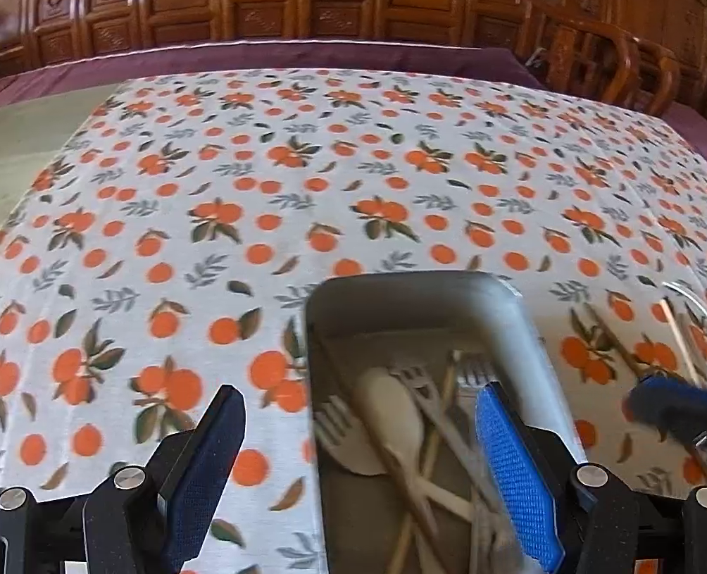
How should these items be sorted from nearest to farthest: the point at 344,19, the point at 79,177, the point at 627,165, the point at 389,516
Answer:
1. the point at 389,516
2. the point at 79,177
3. the point at 627,165
4. the point at 344,19

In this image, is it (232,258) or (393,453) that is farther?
(232,258)

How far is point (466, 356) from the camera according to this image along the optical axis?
263 millimetres

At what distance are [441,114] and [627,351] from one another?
1.210 feet

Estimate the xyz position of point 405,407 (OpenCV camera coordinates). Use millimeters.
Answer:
(28, 64, 224)

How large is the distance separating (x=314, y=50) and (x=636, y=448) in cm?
108.9

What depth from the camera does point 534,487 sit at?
0.08m

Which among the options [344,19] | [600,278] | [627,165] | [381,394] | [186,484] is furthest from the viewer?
[344,19]

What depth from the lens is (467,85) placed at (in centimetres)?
59.7

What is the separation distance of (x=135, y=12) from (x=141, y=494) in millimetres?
1416

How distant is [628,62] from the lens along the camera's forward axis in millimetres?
646

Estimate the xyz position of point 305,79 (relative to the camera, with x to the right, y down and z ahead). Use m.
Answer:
(-0.069, -0.297, 0.567)

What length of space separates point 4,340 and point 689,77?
6.352 ft

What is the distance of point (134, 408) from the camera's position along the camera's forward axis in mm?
226

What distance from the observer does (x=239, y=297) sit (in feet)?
0.95

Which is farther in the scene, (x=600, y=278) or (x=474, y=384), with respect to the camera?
(x=600, y=278)

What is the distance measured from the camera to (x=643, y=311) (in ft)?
1.00

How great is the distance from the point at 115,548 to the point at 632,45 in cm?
98.7

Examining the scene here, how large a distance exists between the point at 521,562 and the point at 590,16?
1.50 m

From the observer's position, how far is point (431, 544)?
185 millimetres

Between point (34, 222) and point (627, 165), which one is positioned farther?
point (627, 165)

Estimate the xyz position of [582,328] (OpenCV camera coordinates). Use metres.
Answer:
(0.170, 0.031, 0.288)

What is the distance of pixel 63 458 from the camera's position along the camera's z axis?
19.7cm
